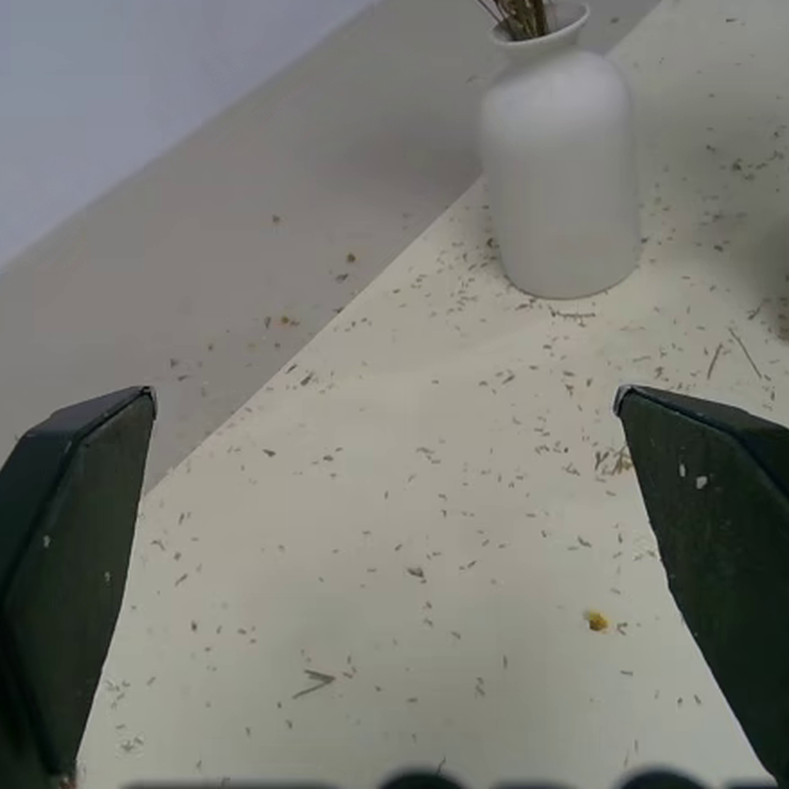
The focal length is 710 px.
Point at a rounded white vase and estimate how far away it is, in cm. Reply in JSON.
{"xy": [558, 141], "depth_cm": 32.8}
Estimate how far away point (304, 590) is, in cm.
31.0
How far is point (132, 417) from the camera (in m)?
0.094
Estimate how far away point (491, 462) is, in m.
0.325
